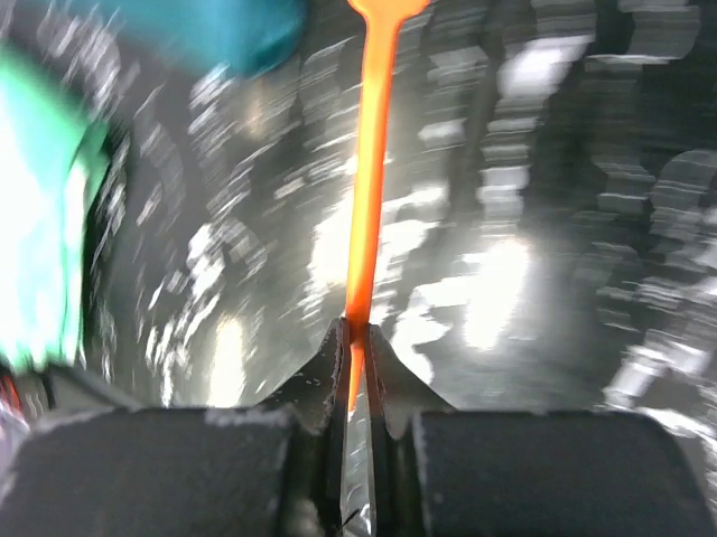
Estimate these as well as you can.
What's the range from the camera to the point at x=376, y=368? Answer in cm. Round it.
10

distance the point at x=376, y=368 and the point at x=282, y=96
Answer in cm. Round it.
21

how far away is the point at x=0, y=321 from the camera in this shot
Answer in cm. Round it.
44

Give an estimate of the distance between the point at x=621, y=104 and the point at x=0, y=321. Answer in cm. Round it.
55

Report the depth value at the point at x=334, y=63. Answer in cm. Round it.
24

